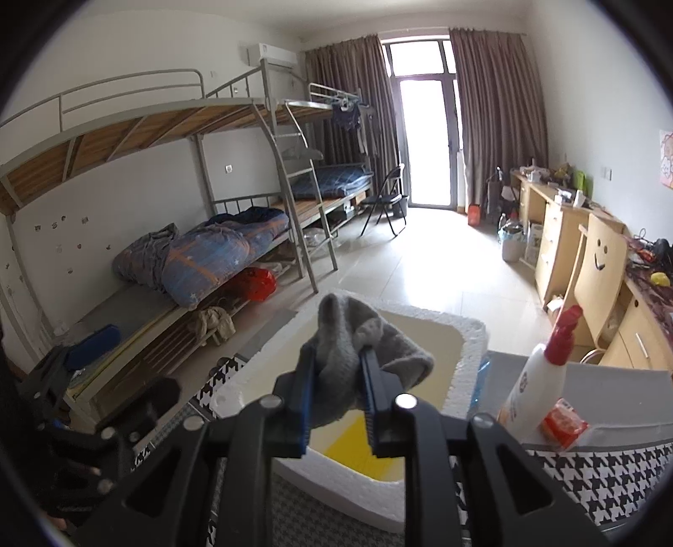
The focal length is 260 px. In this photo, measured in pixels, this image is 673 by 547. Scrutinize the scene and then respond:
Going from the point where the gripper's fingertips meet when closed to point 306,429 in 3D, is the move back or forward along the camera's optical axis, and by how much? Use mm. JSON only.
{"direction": "back", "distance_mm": 60}

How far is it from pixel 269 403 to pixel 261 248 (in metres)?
1.667

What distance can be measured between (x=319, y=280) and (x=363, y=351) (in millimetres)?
2051

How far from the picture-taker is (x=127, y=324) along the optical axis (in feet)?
3.474

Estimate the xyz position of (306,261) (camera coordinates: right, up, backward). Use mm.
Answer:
(-224, 186, -1876)

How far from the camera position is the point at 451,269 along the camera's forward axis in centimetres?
206.1

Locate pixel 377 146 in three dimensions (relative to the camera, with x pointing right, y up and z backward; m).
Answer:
(0.550, 1.924, -3.154)

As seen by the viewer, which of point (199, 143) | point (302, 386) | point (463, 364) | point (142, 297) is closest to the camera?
point (302, 386)

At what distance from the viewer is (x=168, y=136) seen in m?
1.548

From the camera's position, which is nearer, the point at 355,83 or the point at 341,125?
the point at 341,125

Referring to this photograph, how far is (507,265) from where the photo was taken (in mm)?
1980

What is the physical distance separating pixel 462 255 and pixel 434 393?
7.647ft

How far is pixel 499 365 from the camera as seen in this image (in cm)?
33.6

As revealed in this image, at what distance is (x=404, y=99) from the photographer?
9.283 feet

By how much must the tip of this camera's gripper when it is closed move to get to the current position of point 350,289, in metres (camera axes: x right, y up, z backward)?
(0.102, 0.012, -1.855)

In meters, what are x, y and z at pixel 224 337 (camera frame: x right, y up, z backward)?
(-0.749, -0.338, -1.586)

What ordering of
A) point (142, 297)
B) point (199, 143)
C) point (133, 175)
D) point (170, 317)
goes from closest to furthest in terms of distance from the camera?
point (170, 317), point (142, 297), point (133, 175), point (199, 143)

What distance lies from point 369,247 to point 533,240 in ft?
5.395

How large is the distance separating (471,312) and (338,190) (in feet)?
6.568

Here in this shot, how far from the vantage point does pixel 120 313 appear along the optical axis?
1168 millimetres

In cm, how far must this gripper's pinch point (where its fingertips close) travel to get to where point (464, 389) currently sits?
9.7

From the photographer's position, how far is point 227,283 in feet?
6.026

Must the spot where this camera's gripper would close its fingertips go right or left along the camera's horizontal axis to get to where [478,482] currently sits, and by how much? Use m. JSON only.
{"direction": "right", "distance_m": 0.033}

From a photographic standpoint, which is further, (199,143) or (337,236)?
(337,236)

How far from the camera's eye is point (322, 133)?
3.453 meters

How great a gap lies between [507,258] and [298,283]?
1.933 meters

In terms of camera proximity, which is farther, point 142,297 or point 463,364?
point 142,297
